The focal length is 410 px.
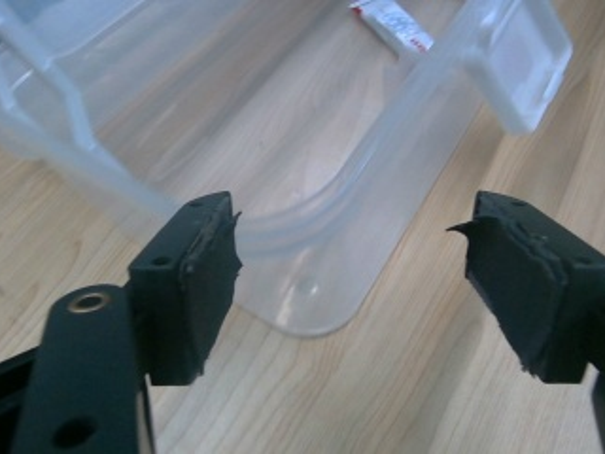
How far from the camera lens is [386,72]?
0.30 meters

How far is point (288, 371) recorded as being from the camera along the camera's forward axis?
0.19 metres

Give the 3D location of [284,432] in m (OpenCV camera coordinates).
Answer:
(-0.008, 0.090, 0.179)

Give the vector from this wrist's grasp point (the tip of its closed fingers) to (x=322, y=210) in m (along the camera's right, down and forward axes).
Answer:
(-0.004, -0.011, 0.130)

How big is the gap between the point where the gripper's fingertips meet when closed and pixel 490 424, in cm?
11.5

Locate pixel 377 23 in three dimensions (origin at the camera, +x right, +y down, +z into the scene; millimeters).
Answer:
(60, -162, 324)

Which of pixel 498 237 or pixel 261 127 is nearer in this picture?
pixel 498 237

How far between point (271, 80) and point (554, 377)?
291 mm

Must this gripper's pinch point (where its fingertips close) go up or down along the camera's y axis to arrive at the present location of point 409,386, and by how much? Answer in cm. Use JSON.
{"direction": "down", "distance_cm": 6.9}

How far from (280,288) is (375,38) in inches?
8.82

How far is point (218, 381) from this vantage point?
197 mm

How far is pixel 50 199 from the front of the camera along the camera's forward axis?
28.8 centimetres

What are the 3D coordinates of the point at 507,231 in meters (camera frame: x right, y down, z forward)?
(0.044, 0.001, 0.085)

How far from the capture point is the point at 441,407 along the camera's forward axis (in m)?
0.17

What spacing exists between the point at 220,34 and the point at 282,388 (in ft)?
1.01

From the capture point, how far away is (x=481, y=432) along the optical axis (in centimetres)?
16.5

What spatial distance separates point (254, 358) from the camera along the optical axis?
20.0 centimetres

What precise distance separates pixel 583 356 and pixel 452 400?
114mm

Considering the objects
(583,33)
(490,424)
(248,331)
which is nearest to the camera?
(490,424)

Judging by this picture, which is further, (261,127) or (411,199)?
(261,127)

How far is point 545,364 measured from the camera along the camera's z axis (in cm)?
7.4

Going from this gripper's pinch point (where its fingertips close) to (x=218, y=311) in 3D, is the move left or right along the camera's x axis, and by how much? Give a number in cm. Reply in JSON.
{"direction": "left", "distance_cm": 3.4}

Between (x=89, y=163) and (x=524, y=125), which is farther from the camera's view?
(x=89, y=163)

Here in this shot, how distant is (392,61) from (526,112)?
0.15 m

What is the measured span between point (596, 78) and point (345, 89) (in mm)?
168

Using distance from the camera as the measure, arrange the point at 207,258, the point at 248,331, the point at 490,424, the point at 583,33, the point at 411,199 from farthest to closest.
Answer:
the point at 583,33 > the point at 411,199 > the point at 248,331 > the point at 490,424 > the point at 207,258

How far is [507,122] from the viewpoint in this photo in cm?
18.6
